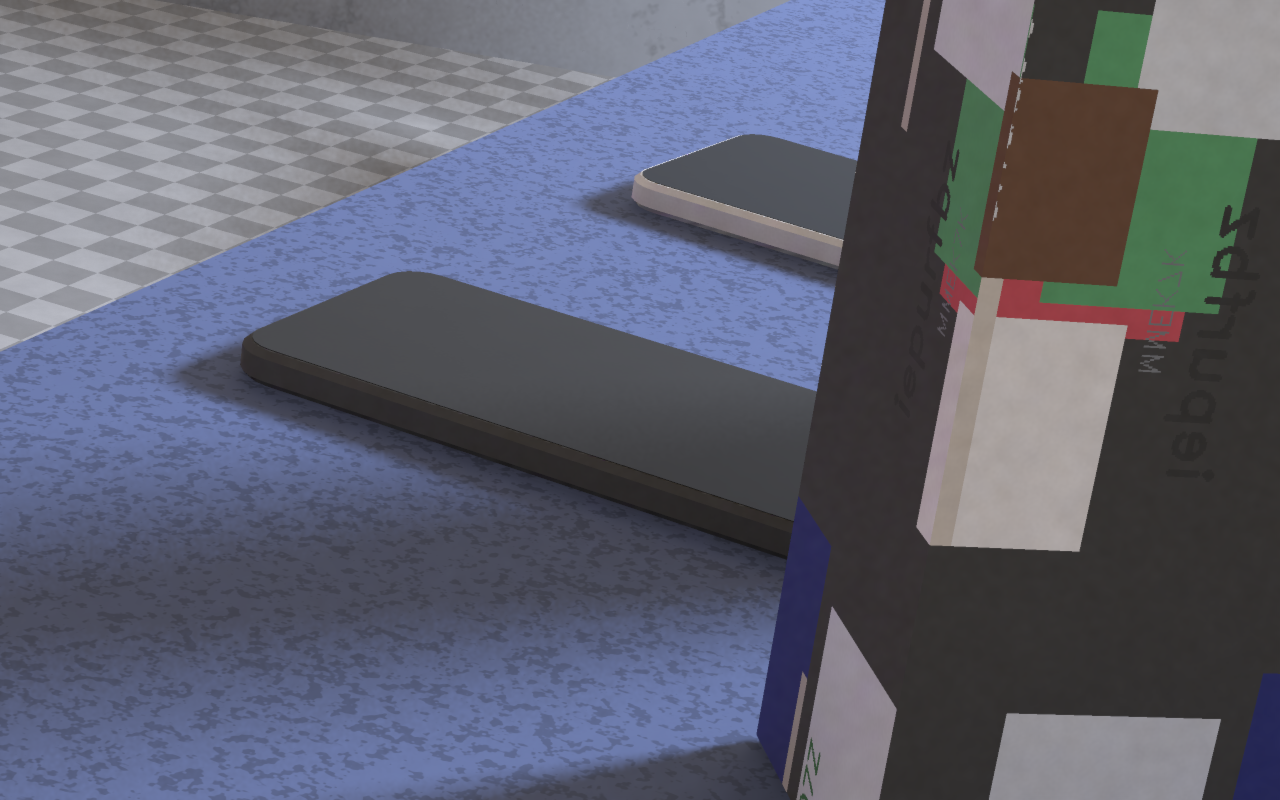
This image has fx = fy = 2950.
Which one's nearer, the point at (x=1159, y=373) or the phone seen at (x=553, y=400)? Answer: That would be the point at (x=1159, y=373).
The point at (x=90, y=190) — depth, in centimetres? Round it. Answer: Roughly 292 centimeters from the viewpoint.
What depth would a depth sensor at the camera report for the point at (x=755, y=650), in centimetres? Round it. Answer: 54 centimeters or so.
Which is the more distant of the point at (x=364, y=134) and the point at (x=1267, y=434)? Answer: That's the point at (x=364, y=134).
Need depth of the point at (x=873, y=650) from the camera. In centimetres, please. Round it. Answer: It's roughly 45 centimeters from the lens.
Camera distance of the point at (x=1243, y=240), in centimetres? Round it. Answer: It's roughly 42 centimeters from the lens.
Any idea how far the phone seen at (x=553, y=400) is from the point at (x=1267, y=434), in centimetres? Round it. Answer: I'd say 22 centimeters.
